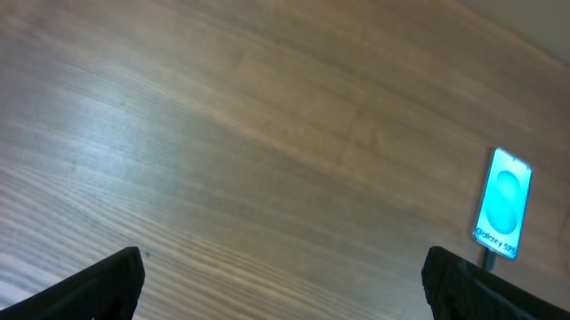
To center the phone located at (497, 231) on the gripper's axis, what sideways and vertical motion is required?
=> Right 29 cm and down 18 cm.
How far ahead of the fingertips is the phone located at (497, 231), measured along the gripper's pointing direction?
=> 23 cm.
